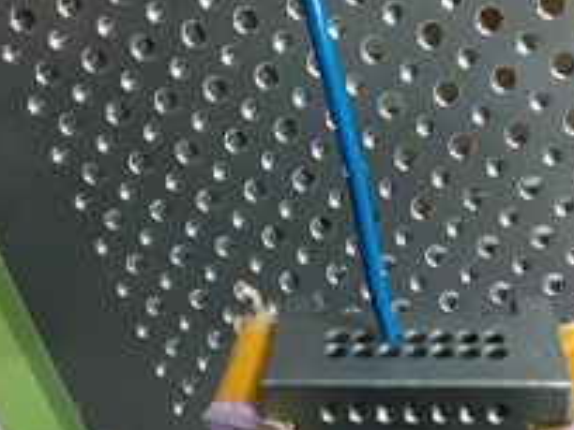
The surface at 187,380 and the surface at 220,141: which is further from the camera? the surface at 187,380
The surface at 347,40 and the surface at 133,262: which is further from the camera? the surface at 133,262
The surface at 192,217 and the surface at 21,347: which is further from the camera? the surface at 21,347
What's the depth of the surface at 26,161 in this frame? Use millimeters. 334 mm
